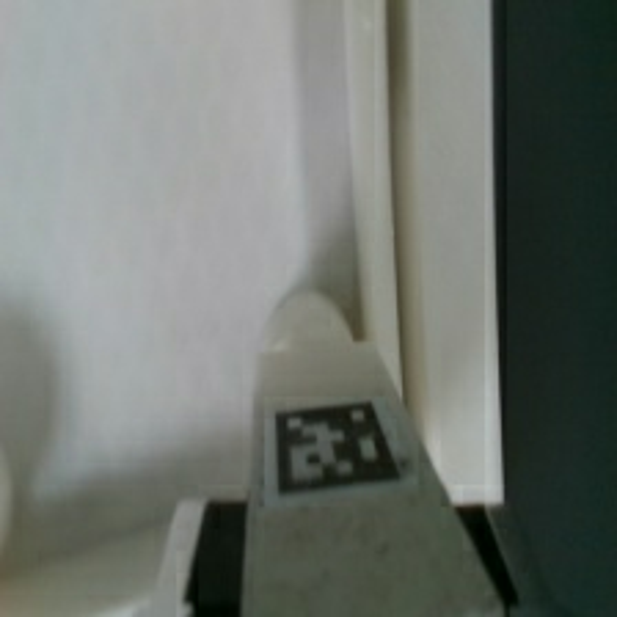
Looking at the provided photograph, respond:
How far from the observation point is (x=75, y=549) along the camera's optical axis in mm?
141

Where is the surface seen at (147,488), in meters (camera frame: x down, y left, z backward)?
(0.034, 0.053, -0.141)

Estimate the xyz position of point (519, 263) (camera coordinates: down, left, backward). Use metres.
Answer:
(-0.008, -0.069, -0.146)

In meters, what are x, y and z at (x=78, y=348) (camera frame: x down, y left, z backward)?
(0.008, 0.072, -0.134)

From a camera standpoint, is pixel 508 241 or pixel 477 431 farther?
pixel 508 241

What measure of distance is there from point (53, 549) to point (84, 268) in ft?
0.176

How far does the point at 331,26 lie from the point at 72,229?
0.275 ft

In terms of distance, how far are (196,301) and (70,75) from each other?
0.165 ft

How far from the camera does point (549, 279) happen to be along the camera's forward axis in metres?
0.148

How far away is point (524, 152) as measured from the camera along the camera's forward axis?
14.2cm

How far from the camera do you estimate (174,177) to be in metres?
0.130

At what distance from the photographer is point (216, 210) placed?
5.23 inches

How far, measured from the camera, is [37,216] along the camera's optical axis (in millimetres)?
128

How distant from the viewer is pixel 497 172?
141 mm

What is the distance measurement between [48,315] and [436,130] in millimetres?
117

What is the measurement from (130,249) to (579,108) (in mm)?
144

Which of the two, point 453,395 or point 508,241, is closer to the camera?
point 453,395

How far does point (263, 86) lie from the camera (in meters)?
0.130

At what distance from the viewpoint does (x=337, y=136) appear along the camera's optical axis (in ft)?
0.437

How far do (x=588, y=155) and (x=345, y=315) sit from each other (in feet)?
0.280
